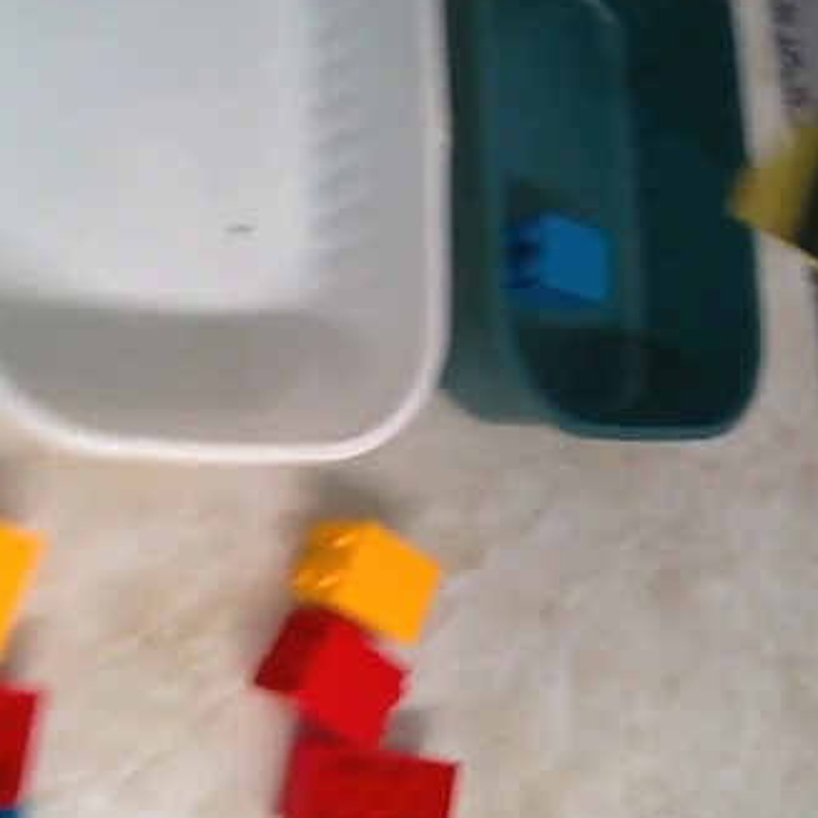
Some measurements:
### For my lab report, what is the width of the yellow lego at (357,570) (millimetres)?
32 mm

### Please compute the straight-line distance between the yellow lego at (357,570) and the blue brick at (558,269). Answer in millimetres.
158 mm

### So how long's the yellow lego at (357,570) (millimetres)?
49 mm

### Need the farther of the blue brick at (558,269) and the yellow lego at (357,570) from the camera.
the blue brick

